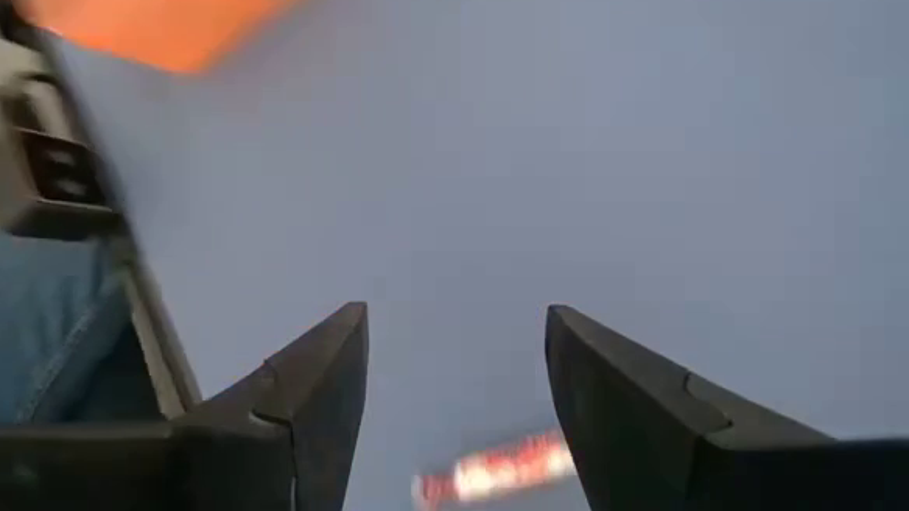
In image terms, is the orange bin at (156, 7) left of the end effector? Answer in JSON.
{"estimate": true}

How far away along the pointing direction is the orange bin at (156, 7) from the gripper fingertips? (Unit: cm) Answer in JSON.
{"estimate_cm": 13.3}

